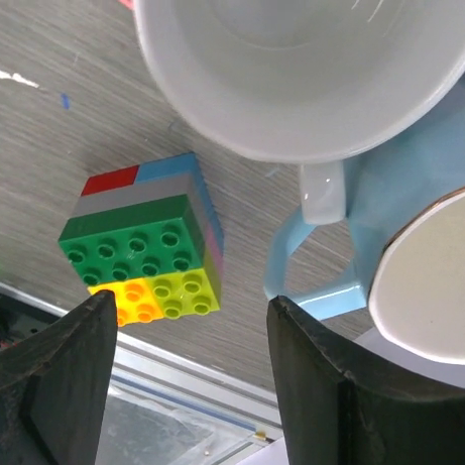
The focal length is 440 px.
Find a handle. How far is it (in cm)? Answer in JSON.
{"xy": [322, 177], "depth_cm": 14.7}
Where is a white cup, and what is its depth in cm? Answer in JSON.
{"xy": [298, 78], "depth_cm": 15.0}
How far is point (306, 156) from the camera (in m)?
0.127
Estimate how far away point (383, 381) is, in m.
0.071
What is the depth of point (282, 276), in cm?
18.5
